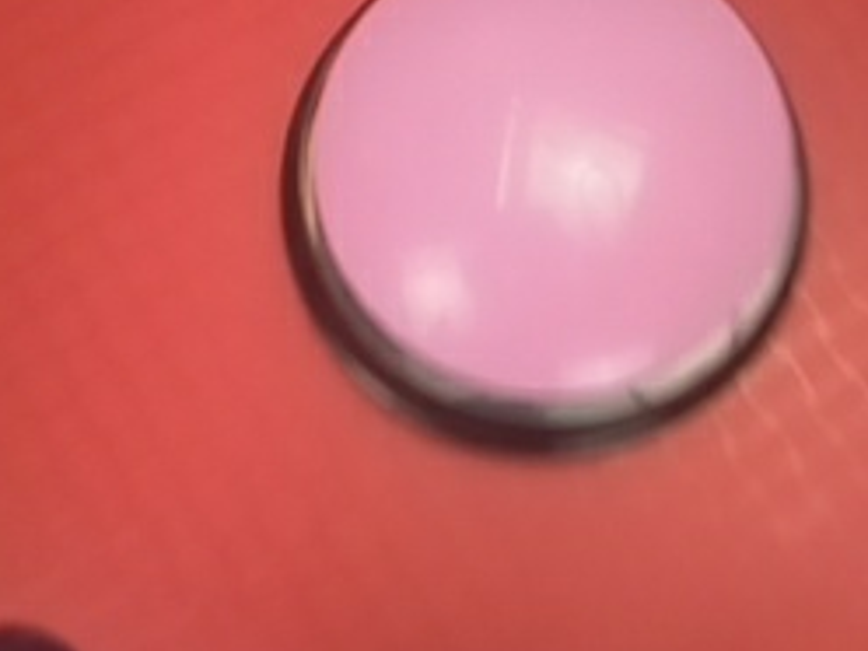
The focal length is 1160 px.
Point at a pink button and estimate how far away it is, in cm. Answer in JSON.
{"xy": [544, 173], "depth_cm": 16.7}
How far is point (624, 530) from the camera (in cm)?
19.5
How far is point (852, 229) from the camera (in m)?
0.20
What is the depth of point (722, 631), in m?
0.19
